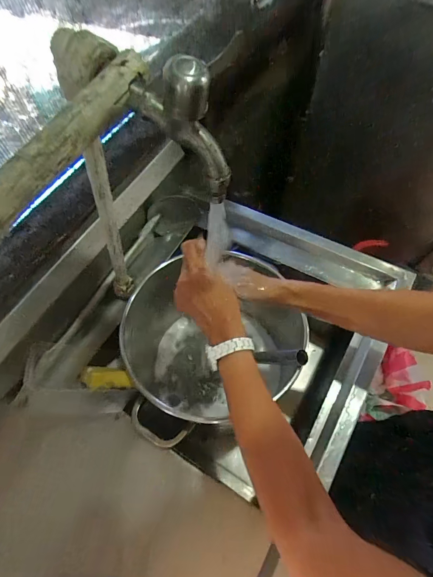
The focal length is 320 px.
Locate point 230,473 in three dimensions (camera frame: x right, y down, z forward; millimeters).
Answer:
(30, 395, 684)

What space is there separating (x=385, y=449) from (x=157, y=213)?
552 mm

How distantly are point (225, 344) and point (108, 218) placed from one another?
21.8 cm

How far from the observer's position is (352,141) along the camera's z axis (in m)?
0.731

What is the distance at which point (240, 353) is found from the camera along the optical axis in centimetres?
36.2

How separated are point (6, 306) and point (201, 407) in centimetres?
41.3

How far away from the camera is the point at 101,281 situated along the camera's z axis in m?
0.582

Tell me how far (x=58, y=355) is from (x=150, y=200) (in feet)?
1.078

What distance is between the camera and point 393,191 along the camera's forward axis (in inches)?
31.56

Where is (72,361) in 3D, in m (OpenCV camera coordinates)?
(-0.258, 0.131, 0.574)

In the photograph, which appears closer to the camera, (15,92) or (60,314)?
(15,92)

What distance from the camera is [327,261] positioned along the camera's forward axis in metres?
0.622

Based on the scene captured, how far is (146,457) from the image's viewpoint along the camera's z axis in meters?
0.587

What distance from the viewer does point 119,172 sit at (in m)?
0.567

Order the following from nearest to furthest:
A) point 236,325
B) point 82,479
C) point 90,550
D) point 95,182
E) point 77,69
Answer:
point 77,69
point 95,182
point 236,325
point 90,550
point 82,479

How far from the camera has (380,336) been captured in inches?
16.00

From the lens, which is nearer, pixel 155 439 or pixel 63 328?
pixel 155 439

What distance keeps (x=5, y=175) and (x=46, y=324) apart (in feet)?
1.411

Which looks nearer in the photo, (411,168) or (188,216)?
(188,216)

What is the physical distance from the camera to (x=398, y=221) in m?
0.843

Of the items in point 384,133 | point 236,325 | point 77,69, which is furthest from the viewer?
point 384,133

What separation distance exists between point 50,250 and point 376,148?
71.8cm

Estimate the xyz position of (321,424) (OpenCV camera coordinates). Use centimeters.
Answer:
(16.2, 21.1, 49.4)
